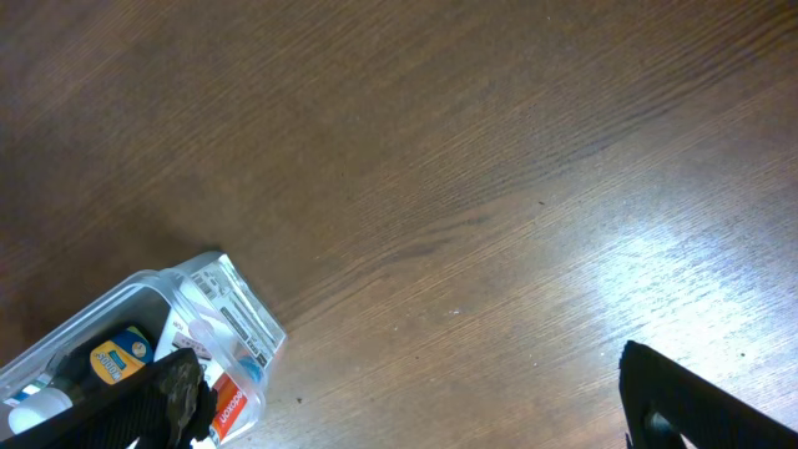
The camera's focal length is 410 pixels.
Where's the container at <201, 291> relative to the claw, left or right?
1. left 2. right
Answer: 1.
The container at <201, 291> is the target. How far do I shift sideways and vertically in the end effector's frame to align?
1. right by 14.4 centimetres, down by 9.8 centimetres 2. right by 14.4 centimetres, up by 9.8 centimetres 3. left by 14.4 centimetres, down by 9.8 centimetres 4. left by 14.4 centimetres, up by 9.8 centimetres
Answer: 3.
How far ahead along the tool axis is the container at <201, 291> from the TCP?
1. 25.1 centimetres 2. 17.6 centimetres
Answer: 2.
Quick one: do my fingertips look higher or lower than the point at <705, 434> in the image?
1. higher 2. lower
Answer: 1.
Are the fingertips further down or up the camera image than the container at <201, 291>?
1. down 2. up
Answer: 1.
